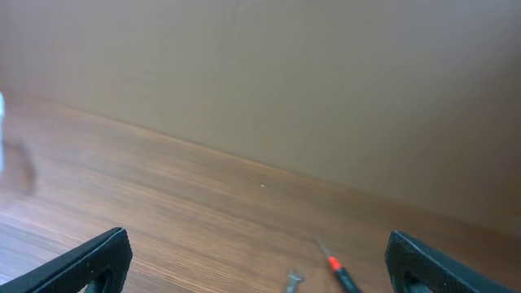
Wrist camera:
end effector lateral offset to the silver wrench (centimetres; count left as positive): -4.9
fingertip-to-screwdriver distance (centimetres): 30.8
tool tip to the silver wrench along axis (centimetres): 17.4
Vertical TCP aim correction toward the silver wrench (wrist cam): down
